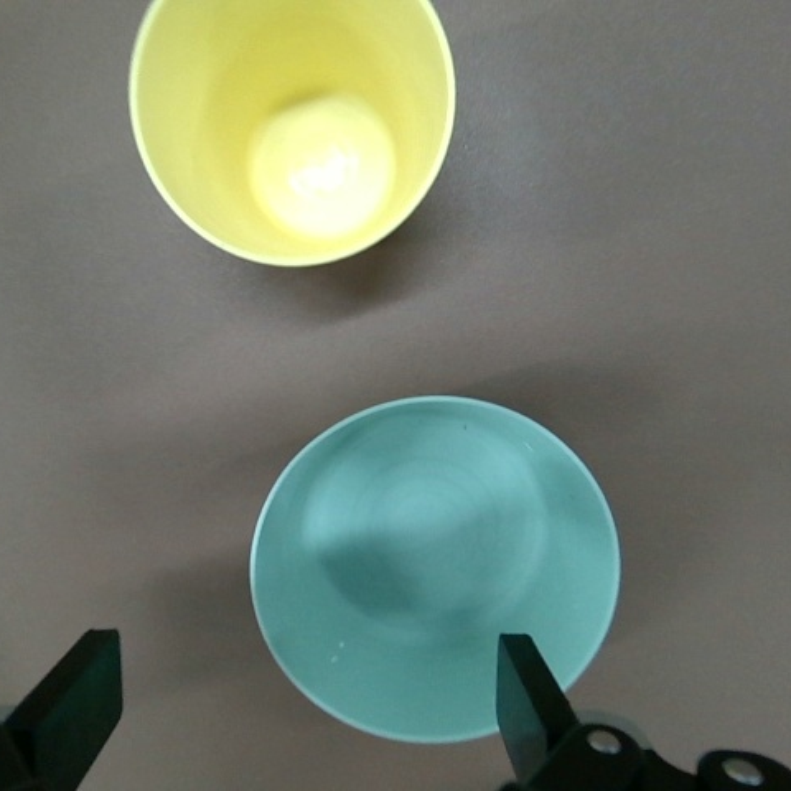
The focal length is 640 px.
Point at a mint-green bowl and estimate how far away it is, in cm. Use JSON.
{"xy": [434, 526], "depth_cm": 24.4}
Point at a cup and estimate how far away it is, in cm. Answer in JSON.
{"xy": [294, 119], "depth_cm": 20.8}
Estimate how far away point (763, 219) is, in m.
0.223
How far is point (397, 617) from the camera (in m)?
0.247
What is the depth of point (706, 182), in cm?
22.2
